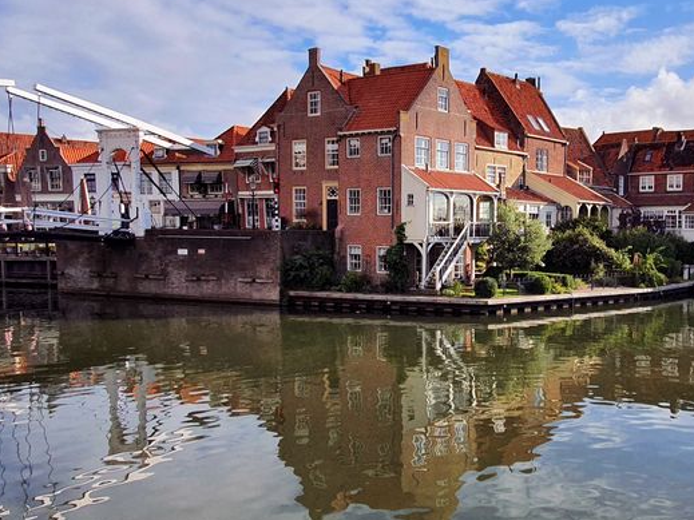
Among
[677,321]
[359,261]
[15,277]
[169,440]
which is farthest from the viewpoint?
[15,277]

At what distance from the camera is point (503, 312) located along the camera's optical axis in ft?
123

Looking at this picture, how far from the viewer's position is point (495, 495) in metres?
14.0

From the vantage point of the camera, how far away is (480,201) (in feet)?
147

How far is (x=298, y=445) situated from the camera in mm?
17175

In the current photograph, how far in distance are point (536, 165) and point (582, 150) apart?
10.8 m

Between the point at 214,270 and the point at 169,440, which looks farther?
the point at 214,270

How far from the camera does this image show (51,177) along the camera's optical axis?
64.3 meters

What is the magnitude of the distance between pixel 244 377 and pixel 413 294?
54.7ft

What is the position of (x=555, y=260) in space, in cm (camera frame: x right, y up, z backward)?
(1254, 0, -4629)

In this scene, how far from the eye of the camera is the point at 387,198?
42063 mm

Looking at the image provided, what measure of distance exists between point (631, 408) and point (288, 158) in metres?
30.1

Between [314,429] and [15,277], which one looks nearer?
[314,429]

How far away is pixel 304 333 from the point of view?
33.6 m

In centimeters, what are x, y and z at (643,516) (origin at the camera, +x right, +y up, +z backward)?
(502, -434, -1291)

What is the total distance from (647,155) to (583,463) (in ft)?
174

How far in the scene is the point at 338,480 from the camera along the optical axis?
14.9m

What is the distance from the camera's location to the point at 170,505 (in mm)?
13751

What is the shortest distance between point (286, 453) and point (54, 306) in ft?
111

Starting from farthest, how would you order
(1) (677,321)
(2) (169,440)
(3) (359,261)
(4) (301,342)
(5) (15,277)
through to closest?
(5) (15,277), (3) (359,261), (1) (677,321), (4) (301,342), (2) (169,440)

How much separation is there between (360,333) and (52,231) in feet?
69.3

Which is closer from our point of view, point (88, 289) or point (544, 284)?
point (544, 284)

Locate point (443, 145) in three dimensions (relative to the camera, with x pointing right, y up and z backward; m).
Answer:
(5.48, 6.51, -44.04)
